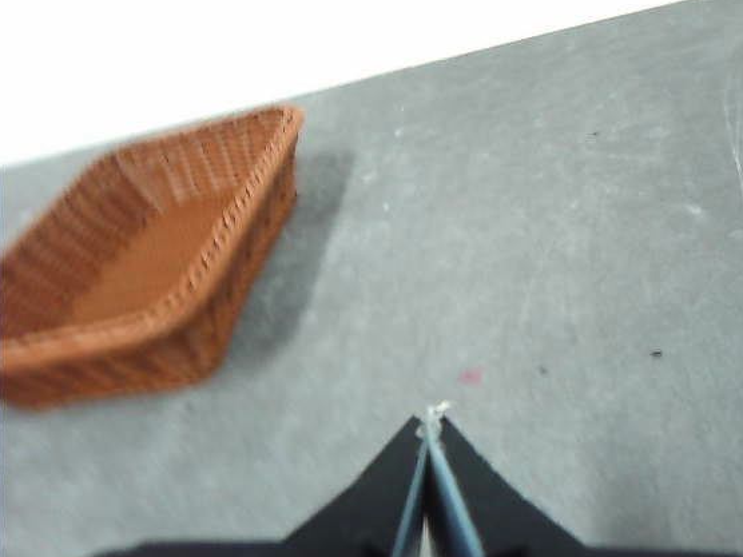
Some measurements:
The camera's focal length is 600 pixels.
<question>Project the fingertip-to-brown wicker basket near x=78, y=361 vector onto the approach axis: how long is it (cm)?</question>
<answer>16</answer>
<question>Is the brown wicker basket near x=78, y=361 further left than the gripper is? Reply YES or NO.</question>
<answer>YES</answer>
